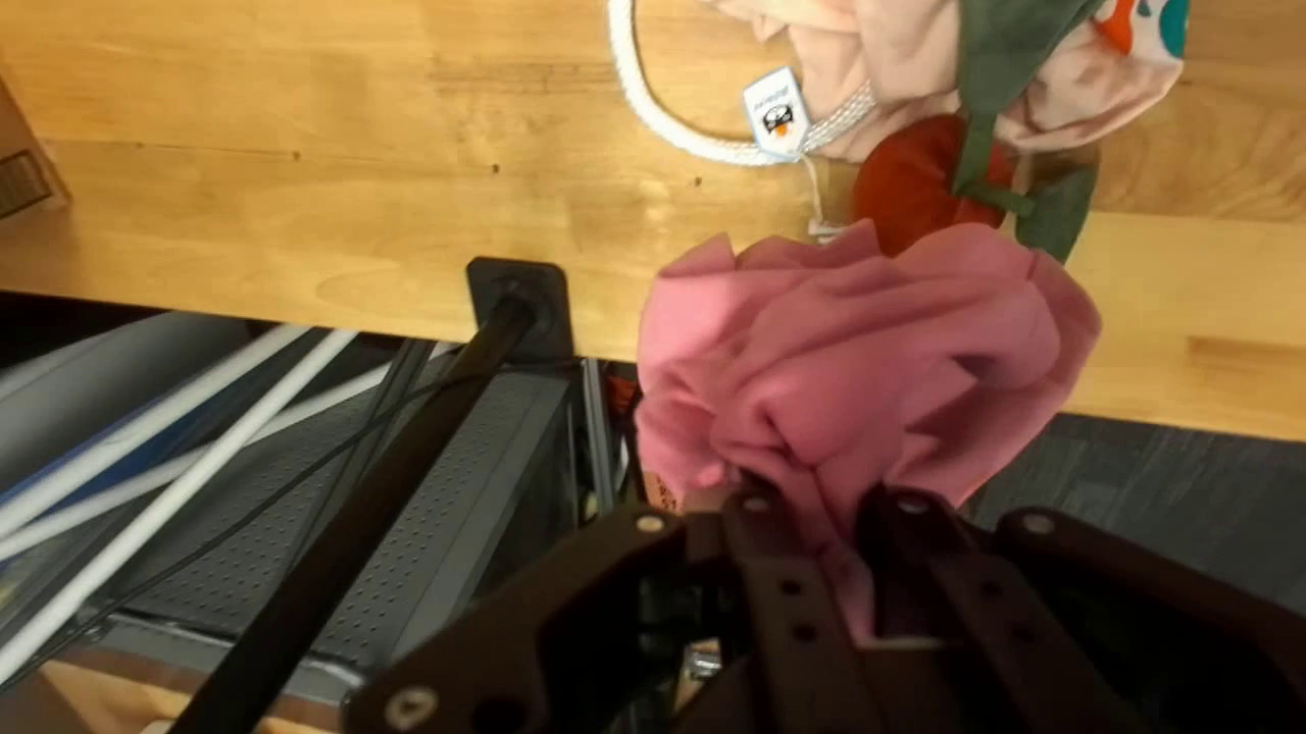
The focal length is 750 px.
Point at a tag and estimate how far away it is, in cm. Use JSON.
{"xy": [772, 98], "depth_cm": 43.5}
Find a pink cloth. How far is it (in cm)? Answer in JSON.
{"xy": [850, 368], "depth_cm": 13.8}
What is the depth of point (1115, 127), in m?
0.39
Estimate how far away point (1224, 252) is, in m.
0.43
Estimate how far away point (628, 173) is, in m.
0.49
